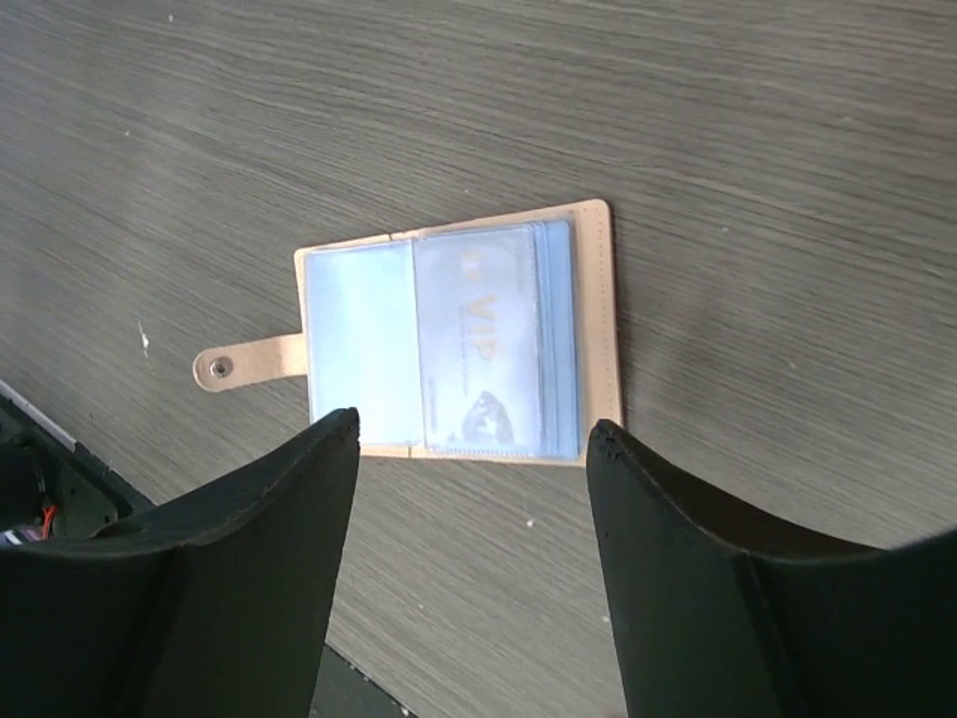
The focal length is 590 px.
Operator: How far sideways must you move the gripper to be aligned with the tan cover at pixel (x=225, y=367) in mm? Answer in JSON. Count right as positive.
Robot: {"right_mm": -123}
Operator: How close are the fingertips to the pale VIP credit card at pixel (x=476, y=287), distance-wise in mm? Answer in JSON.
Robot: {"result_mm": 105}
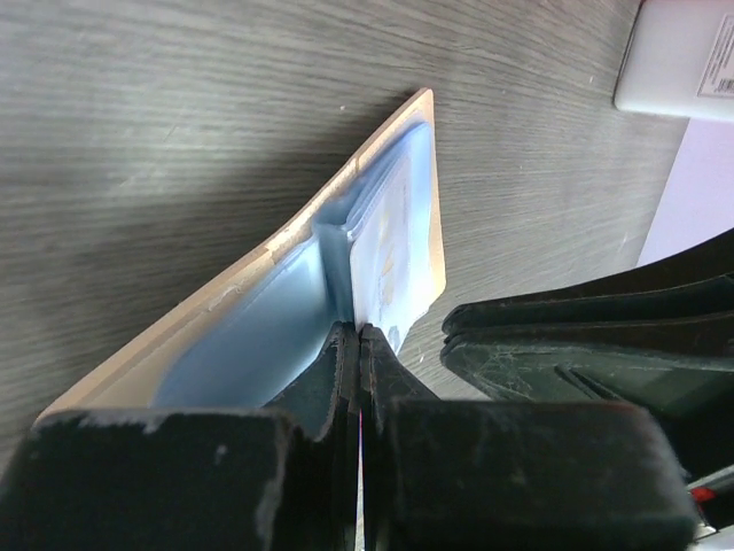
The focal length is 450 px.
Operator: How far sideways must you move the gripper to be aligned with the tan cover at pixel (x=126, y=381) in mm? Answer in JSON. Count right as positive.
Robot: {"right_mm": -54}
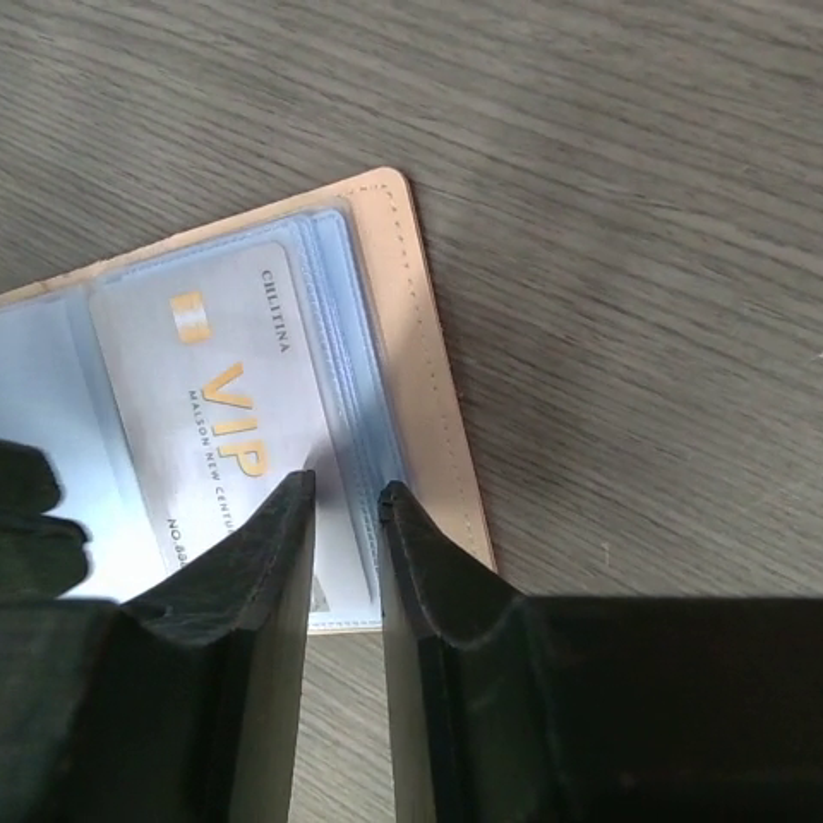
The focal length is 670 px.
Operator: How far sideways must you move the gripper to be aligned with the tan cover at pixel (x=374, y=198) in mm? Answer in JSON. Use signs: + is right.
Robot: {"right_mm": 7}
